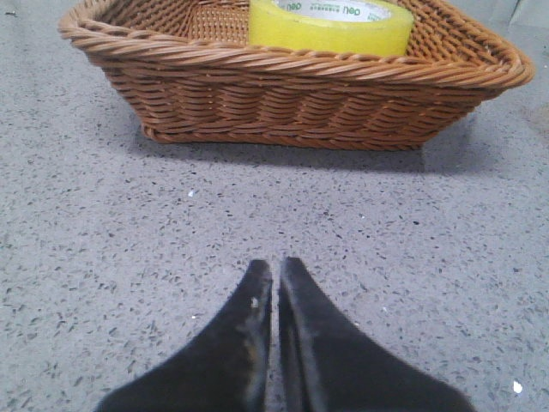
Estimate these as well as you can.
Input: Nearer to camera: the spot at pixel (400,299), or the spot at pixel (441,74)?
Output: the spot at pixel (400,299)
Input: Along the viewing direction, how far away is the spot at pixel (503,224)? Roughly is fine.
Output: 22 centimetres
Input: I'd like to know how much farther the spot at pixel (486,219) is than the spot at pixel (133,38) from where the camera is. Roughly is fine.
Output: 3 centimetres
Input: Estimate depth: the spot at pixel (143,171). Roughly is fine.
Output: 23 centimetres
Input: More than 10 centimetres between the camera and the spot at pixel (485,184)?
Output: yes
